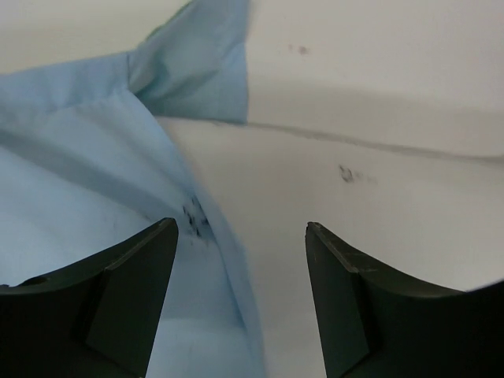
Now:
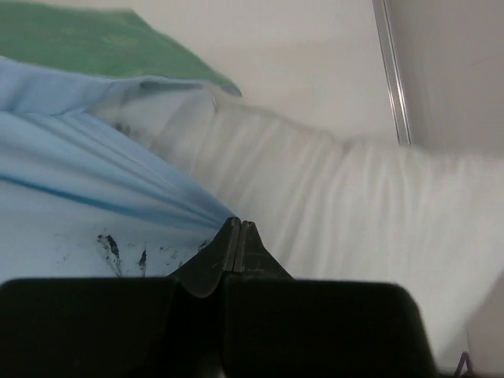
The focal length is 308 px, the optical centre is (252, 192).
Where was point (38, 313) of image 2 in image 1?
on the gripper
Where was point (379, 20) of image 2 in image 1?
out of view
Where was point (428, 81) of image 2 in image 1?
out of view
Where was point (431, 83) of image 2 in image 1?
out of view
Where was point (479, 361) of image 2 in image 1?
out of view
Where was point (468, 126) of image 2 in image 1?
out of view
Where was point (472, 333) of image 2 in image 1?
out of view
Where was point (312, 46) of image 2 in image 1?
out of view
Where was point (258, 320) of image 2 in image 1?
on the gripper
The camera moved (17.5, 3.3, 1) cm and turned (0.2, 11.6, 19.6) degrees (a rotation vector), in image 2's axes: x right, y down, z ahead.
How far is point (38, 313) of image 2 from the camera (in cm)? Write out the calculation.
In image 1: it moves with the camera, so can't triangulate
Depth ≈ 3.1 cm
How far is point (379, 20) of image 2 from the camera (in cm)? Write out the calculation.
In image 1: out of view, so can't triangulate
Depth ≈ 55.1 cm
